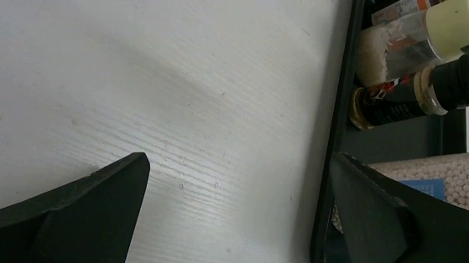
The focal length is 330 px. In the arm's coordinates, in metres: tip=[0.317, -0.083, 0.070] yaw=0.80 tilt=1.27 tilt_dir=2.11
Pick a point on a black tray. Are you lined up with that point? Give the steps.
Black tray: pixel (428, 136)
Going straight down, the gripper lands at: (177, 174)
Error right in the picture: about 0.332 m
Error up in the picture: about 0.074 m
Picture right, in the arm's axes = (cos(yaw), sin(yaw)) = (cos(0.80), sin(0.80)) = (0.697, 0.717)
Picture up, in the arm's axes = (-sin(yaw), cos(yaw)) = (-0.717, 0.697)
Move = error right * picture right + error up * picture up = 0.332 * (0.697, 0.717) + 0.074 * (-0.717, 0.697) = (0.178, 0.290) m
Target = tip + move = (0.317, -0.083) + (0.178, 0.290) = (0.495, 0.207) m
Distance to move = sqrt(0.178^2 + 0.290^2) = 0.340 m
Lined up (within 0.02 m)? 0.340 >= 0.02, so no
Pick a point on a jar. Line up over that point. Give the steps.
Jar: pixel (435, 90)
Going straight down, the gripper lands at: (177, 174)
Error right in the picture: about 0.162 m
Error up in the picture: about 0.067 m
Picture right, in the arm's axes = (cos(yaw), sin(yaw)) = (cos(0.80), sin(0.80)) = (0.697, 0.717)
Picture up, in the arm's axes = (-sin(yaw), cos(yaw)) = (-0.717, 0.697)
Move = error right * picture right + error up * picture up = 0.162 * (0.697, 0.717) + 0.067 * (-0.717, 0.697) = (0.065, 0.163) m
Target = tip + move = (0.317, -0.083) + (0.065, 0.163) = (0.382, 0.080) m
Distance to move = sqrt(0.065^2 + 0.163^2) = 0.175 m
Lined up before the move (within 0.02 m)? 0.175 >= 0.02, so no
